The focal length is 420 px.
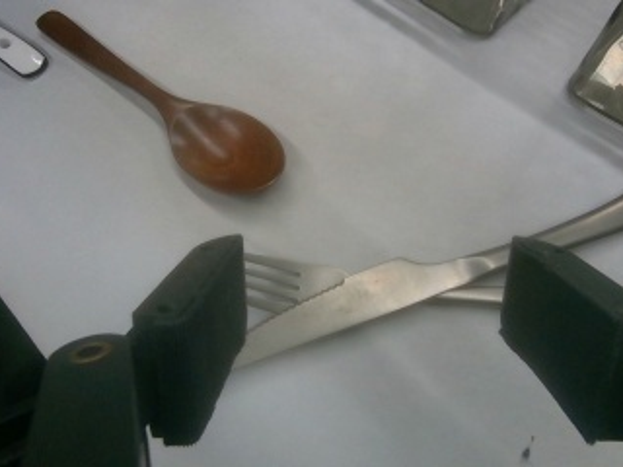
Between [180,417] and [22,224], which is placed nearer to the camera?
[180,417]

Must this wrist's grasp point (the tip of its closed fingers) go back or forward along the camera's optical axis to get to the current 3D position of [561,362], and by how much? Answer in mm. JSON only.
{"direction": "back", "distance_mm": 37}

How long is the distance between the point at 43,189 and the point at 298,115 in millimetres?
130

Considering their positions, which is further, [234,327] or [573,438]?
[573,438]

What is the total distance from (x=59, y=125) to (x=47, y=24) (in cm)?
6.9

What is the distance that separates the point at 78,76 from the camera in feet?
0.781

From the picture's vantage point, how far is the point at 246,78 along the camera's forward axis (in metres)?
0.230

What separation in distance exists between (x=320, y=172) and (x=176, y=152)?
0.068 metres

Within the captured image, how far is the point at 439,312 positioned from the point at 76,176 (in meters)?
0.183

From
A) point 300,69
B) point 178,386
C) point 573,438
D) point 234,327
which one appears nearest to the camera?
point 178,386

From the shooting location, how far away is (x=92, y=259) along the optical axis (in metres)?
0.196

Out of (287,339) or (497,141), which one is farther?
(497,141)

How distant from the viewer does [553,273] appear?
0.251 feet

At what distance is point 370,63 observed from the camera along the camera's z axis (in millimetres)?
228

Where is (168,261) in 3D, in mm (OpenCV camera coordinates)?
(-64, 13, 193)

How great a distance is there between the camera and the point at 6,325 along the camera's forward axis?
18.8cm

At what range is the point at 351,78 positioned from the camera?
0.736 ft

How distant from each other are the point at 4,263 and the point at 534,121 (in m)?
0.261

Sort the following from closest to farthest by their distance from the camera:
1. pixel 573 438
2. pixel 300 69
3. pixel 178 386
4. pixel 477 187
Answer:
pixel 178 386 < pixel 573 438 < pixel 477 187 < pixel 300 69

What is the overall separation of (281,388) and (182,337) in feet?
0.363

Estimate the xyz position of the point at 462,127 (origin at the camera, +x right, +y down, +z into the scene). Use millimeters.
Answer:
(76, -53, 208)

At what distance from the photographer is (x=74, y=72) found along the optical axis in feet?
0.786

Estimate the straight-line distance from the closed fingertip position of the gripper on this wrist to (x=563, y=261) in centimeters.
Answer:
4.7

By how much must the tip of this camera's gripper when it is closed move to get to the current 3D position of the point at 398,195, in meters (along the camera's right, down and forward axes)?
(0.025, -0.024, 0.085)

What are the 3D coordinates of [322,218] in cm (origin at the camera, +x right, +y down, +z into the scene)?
(0.5, -0.7, 19.5)

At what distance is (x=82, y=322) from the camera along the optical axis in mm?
186

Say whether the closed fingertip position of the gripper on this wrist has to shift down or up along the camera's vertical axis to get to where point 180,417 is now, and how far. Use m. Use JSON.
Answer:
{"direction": "down", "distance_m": 0.024}
